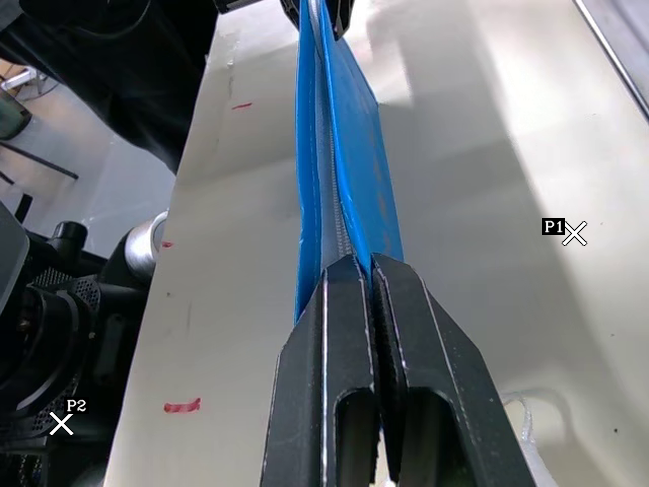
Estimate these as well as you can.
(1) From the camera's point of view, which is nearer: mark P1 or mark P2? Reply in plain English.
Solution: Between mark P1 and mark P2, the one closer to the camera is mark P1.
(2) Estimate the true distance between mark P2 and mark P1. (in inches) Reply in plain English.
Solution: The straight-line distance between mark P2 and mark P1 is 13.6 in.
